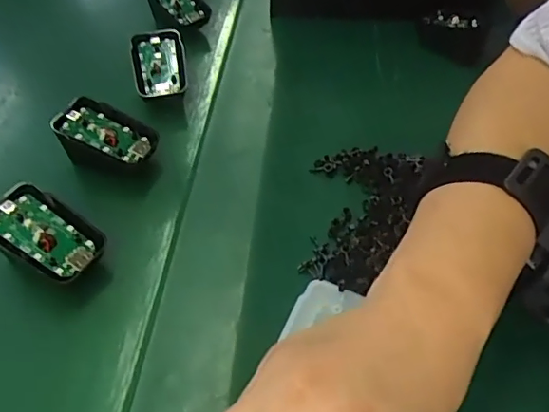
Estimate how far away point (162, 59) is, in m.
0.456
